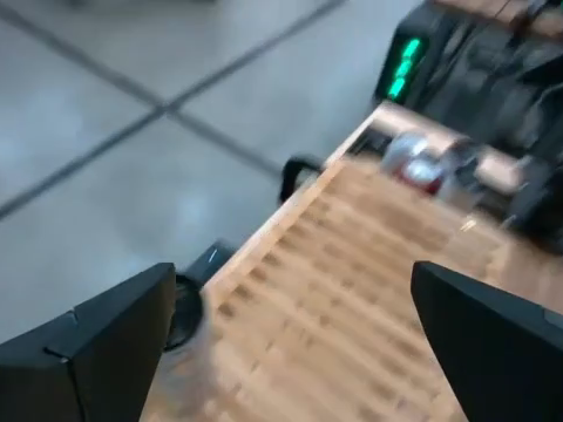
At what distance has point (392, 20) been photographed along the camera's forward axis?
325.6 centimetres

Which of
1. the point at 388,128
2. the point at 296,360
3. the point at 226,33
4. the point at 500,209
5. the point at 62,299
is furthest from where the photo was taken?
the point at 226,33

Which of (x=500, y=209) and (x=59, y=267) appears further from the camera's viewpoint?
(x=59, y=267)

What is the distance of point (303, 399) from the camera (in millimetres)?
346

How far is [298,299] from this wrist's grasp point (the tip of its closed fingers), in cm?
31.1

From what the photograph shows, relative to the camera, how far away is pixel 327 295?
417 mm

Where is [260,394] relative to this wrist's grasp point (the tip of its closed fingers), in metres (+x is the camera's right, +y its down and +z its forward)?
(-0.024, 0.148, 0.235)

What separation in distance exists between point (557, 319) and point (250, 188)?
183.1cm

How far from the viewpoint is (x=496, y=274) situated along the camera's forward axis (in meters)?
0.457

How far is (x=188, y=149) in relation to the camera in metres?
2.013

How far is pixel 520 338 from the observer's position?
7.0cm

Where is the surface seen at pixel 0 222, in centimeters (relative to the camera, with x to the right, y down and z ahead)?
(-124.0, 4.9, 160.0)

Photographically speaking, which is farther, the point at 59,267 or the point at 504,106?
the point at 504,106

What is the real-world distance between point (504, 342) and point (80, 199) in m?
1.921

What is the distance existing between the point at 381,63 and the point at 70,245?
7.714 ft

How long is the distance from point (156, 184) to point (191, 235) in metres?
0.356

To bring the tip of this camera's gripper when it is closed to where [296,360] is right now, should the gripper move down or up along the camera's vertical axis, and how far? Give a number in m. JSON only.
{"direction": "down", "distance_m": 0.125}

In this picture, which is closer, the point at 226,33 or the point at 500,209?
the point at 500,209

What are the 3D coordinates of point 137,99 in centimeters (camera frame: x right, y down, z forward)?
(-86.3, -67.1, 223.3)

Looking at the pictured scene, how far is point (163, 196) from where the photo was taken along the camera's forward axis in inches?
70.47

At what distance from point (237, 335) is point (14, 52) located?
2.917 meters

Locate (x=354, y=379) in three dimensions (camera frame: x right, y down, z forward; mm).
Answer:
(69, 160, 364)

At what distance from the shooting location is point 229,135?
2.115 m

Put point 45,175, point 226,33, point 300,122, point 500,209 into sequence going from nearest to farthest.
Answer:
point 500,209
point 45,175
point 300,122
point 226,33

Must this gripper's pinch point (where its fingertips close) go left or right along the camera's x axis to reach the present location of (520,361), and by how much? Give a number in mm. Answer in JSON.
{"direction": "right", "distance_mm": 39}

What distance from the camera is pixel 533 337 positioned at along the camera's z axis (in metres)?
0.067

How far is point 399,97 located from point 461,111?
1.284ft
